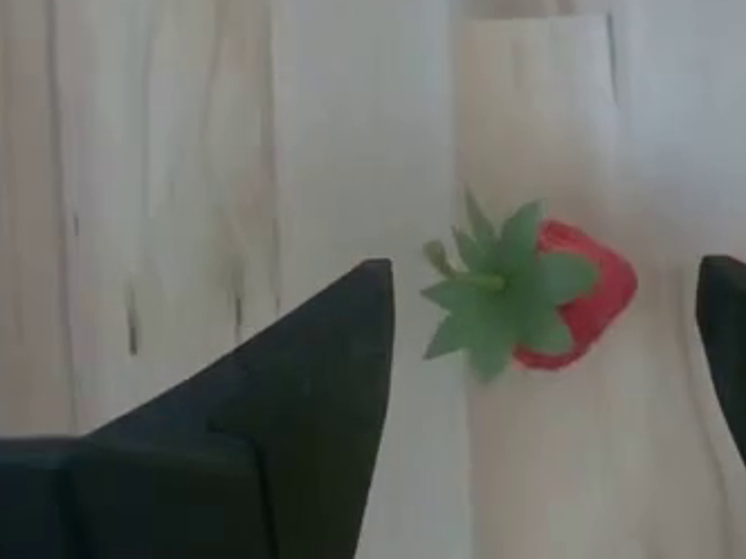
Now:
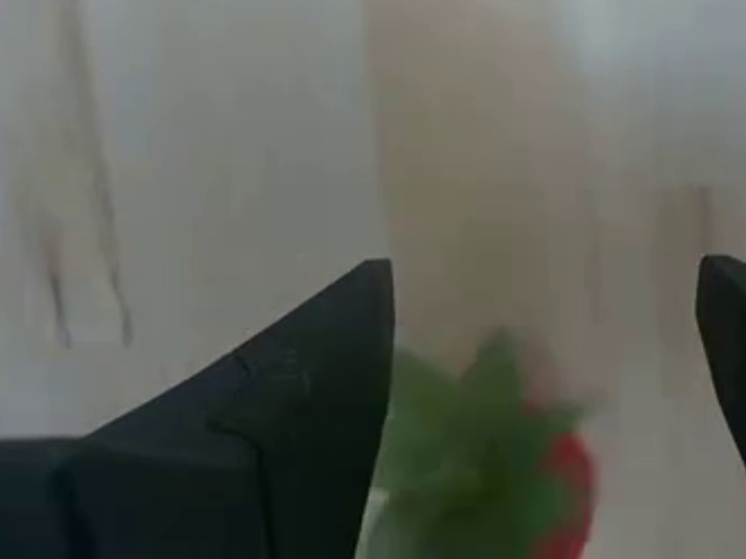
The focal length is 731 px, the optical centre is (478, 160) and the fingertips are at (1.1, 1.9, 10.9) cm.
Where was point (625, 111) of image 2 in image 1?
[629, 204]
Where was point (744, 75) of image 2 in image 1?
[713, 185]
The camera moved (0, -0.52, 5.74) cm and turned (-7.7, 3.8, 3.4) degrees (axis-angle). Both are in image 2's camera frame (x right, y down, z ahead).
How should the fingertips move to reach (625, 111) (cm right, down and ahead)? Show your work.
In image 1: (629, 204)
Lens distortion: small
Without the rotation = (629, 204) rotated by (7.7, -3.8, -3.4) degrees = (579, 98)
Parallax in x = 579 − 625 = -46 px
Pixels from centre = 579 − 478 = 101 px
Depth = (focal length × move right − pixels from centre × move ahead) ÷ parallax = (731 × 0 − 101 × 5.74) ÷ (-46) = (0 − 579.74) ÷ (-46) = -579.74 ÷ (-46) = 12.6 cm
Right of the camera = (x − centre x) × depth ÷ focal length = (625 − 478) × 12.6 ÷ 731 = 2.5 cm
Down from the camera = (y − centre y) × depth ÷ focal length = (111 − 160) × 12.6 ÷ 731 = -0.8 cm
Offset = (right, down, depth) − fingertips = (2.5, -0.8, 12.6) − (1.1, 1.9, 10.9) = (1.4, -2.7, 1.7) cm
Between the fingers? no
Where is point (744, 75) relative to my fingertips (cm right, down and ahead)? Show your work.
In image 1: (713, 185)
Lens distortion: small
Without the rotation = (713, 185) rotated by (7.7, -3.8, -3.4) degrees = (660, 75)
Parallax in x = 660 − 744 = -84 px
Pixels from centre = 660 − 478 = 182 px
Depth = (focal length × move right − pixels from centre × move ahead) ÷ parallax = (731 × 0 − 182 × 5.74) ÷ (-84) = (0 − 1044.68) ÷ (-84) = -1044.68 ÷ (-84) = 12.4 cm
Right of the camera = (x − centre x) × depth ÷ focal length = (744 − 478) × 12.4 ÷ 731 = 4.5 cm
Down from the camera = (y − centre y) × depth ÷ focal length = (75 − 160) × 12.4 ÷ 731 = -1.4 cm
Offset = (right, down, depth) − fingertips = (4.5, -1.4, 12.4) − (1.1, 1.9, 10.9) = (3.4, -3.3, 1.5) cm
Between the fingers? no
